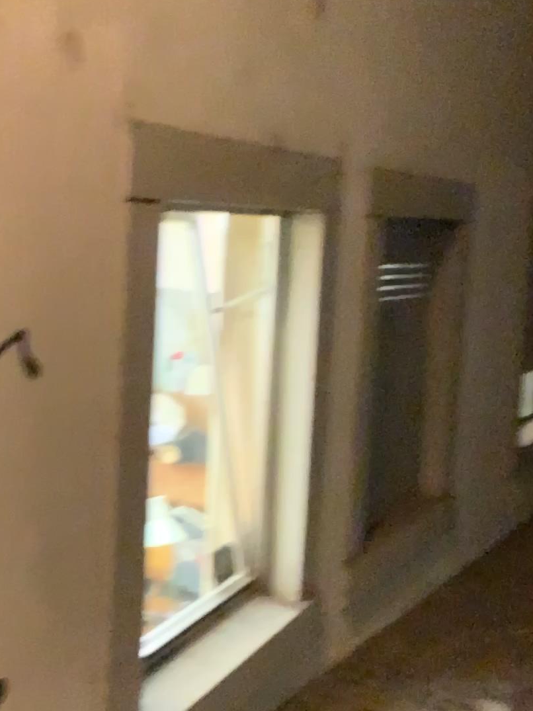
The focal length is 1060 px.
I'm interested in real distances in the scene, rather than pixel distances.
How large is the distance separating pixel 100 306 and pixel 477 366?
2.74 m

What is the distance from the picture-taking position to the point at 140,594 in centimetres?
218

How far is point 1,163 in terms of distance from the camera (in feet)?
5.40

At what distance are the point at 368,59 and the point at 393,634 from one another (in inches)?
78.7

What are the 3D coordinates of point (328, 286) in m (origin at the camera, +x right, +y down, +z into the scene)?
(0.18, -0.20, 3.05)

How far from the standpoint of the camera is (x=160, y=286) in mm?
2145

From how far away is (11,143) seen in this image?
1.66m

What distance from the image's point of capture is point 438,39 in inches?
139

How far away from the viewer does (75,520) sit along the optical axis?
1961 mm

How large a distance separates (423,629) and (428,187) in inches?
62.7

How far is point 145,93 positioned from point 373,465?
1.91 meters

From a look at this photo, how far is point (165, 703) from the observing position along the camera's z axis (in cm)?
237

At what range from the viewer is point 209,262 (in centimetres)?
323

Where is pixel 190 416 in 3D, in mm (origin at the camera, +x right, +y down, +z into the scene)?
(-179, 142, 2497)

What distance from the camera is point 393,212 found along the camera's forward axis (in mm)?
3380

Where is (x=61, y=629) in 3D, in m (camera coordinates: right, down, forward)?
(-0.38, 0.50, 1.95)
